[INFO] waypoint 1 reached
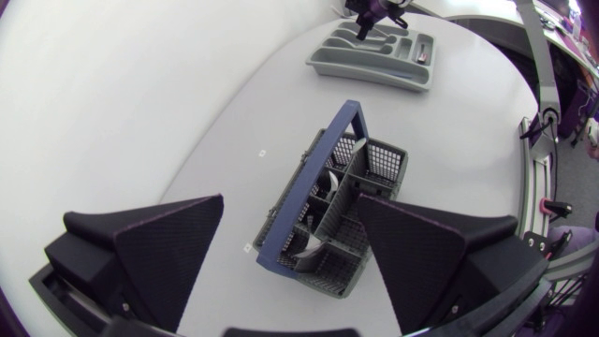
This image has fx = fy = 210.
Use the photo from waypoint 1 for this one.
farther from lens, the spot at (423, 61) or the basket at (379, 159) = The spot at (423, 61).
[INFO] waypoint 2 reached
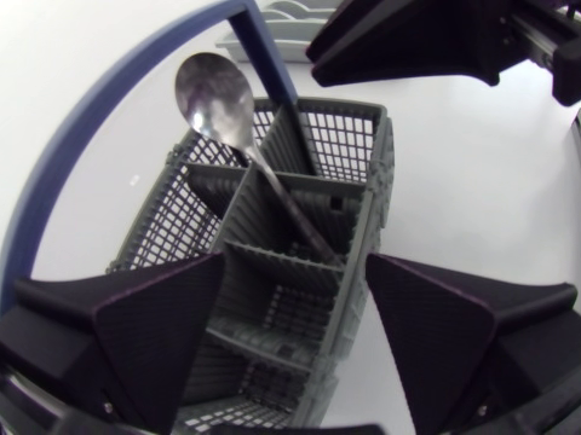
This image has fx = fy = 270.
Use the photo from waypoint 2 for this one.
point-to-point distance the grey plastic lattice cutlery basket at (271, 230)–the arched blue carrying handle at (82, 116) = 6.1 inches.
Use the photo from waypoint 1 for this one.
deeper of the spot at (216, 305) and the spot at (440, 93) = The spot at (440, 93).
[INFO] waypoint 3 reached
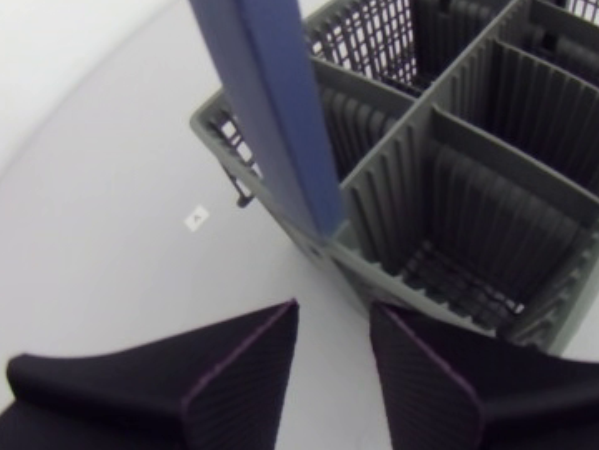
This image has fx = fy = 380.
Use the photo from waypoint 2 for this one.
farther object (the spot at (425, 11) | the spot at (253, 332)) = The spot at (253, 332).
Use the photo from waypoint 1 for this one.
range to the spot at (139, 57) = 16.8 inches.
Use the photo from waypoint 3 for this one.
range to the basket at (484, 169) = 5.5 inches.
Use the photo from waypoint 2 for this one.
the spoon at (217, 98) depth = 5.5 inches.
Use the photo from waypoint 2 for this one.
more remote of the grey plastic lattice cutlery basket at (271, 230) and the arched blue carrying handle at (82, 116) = The grey plastic lattice cutlery basket.
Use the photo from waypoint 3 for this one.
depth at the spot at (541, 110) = 6.0 inches.
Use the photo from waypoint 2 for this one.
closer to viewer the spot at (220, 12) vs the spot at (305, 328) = The spot at (220, 12).
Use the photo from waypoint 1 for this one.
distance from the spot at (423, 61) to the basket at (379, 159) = 15.9 inches.
